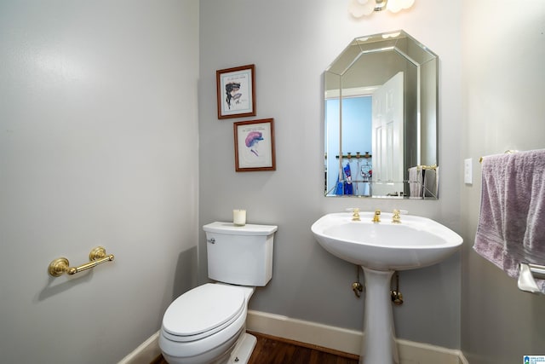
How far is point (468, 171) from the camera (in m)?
1.050
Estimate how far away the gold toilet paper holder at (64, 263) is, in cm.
81.9
